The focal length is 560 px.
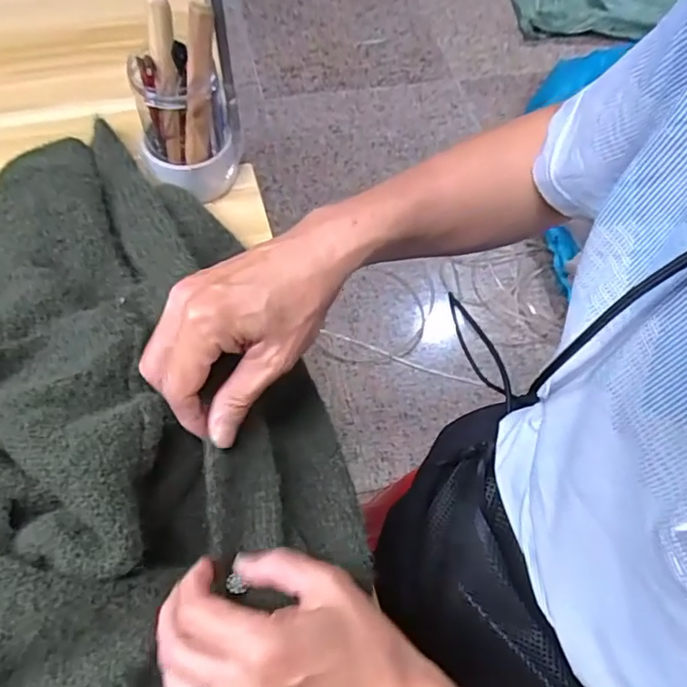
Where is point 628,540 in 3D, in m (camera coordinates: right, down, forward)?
(0.155, 0.107, 0.295)

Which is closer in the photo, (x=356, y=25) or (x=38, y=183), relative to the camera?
(x=38, y=183)

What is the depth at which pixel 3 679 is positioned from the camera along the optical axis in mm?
291

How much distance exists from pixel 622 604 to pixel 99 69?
716 mm

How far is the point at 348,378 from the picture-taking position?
1.276m

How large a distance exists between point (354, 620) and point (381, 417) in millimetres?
951

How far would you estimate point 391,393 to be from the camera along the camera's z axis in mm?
1271

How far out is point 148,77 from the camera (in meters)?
0.473

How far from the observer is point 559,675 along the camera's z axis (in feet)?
1.204

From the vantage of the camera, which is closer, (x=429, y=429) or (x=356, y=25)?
(x=429, y=429)

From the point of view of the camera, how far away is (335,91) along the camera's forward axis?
1.775 metres

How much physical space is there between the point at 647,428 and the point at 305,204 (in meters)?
1.357

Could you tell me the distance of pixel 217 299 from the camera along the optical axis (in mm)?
314

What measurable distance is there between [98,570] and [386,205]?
0.911 feet

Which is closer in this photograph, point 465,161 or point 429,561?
point 465,161

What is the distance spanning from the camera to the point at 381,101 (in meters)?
1.800

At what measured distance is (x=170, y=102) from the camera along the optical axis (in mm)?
473

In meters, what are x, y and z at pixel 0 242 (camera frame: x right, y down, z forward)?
(-0.281, -0.080, 0.466)

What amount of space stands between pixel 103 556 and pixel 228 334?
0.146m

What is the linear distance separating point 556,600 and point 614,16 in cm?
218.3

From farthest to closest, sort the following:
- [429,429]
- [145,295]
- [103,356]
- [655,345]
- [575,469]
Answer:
[429,429]
[145,295]
[103,356]
[575,469]
[655,345]

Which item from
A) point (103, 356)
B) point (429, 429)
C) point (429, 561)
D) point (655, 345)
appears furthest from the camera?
point (429, 429)

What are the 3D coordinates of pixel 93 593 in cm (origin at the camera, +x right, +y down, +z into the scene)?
(-14.2, 14.2, 30.2)
